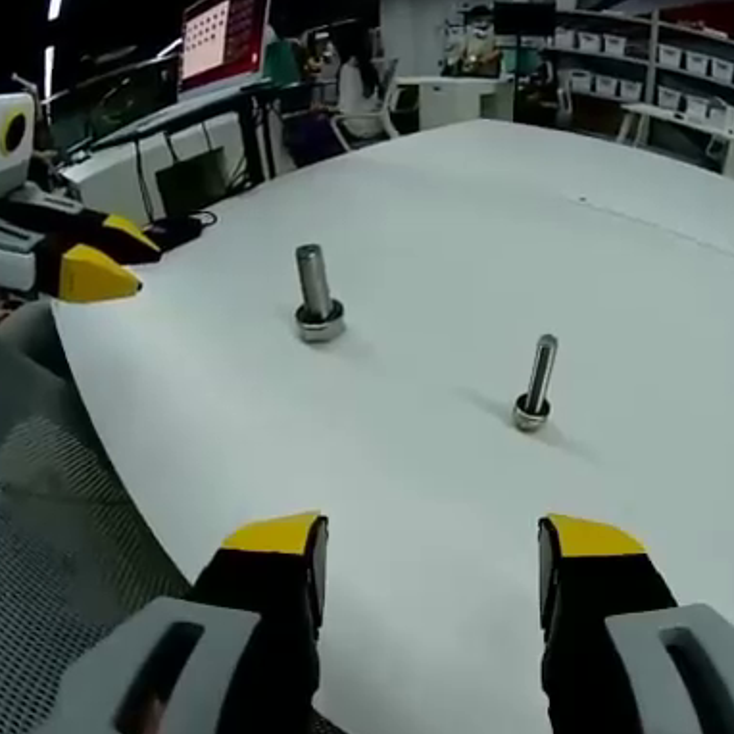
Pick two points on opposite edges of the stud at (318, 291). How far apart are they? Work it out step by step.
True size ≈ 6.8 cm
Edges: (318, 244), (318, 341)
Size in the image = 341 - 244 = 97 px
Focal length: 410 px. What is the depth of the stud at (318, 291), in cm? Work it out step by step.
Distance = focal length × true size / size in the image = 410 × 6.8 / 97 = 28.7 cm
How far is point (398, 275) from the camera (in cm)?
35.8
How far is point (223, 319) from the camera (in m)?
0.32
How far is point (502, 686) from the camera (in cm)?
11.6
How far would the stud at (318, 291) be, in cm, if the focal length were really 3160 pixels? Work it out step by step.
Distance = focal length × true size / size in the image = 3160 × 6.8 / 97 = 221.5 cm
